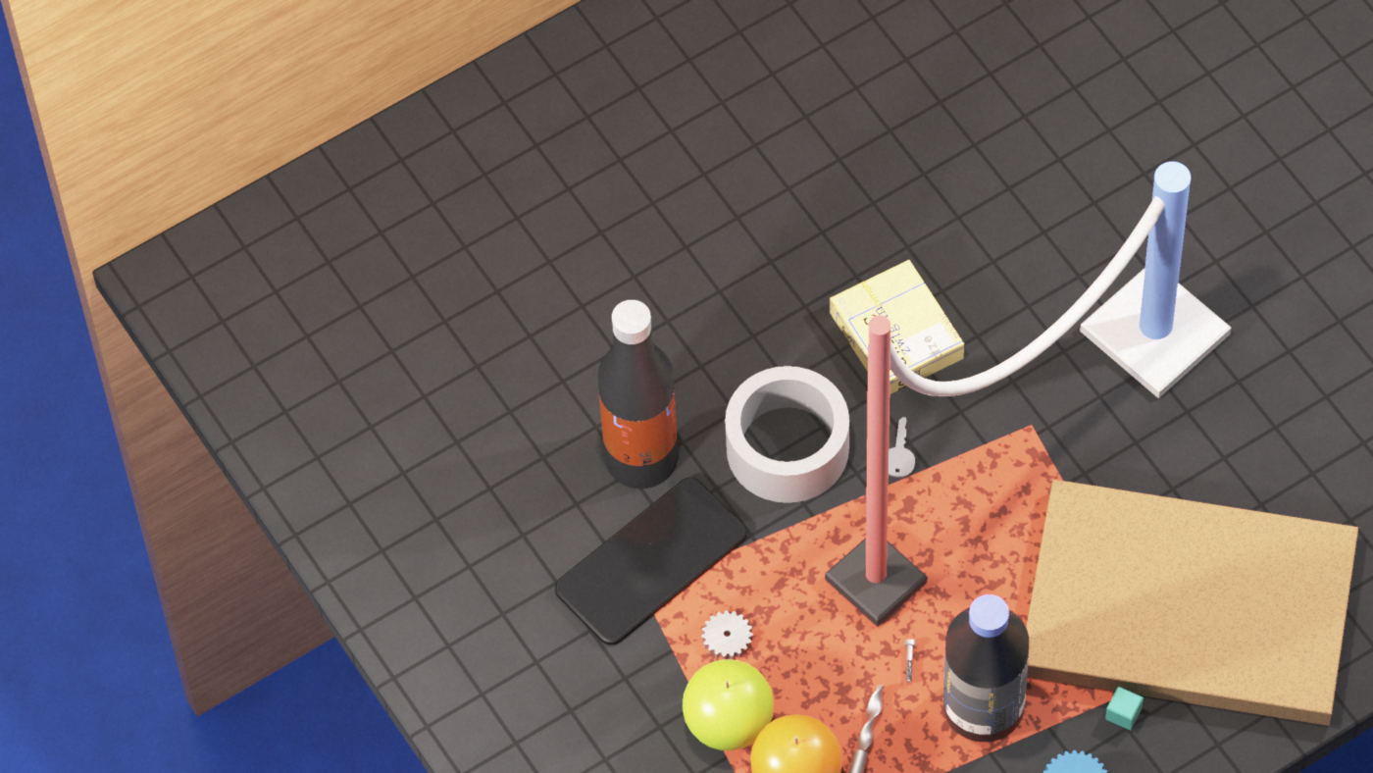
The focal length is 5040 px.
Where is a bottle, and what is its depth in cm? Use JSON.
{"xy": [637, 402], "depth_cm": 397.6}
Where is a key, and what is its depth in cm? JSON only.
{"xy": [900, 455], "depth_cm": 410.5}
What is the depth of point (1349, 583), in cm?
401.7
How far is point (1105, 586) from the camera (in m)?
4.021
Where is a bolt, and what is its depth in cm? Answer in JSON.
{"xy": [909, 662], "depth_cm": 401.1}
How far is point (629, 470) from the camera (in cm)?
407.5
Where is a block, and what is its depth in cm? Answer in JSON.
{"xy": [1124, 708], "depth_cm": 397.0}
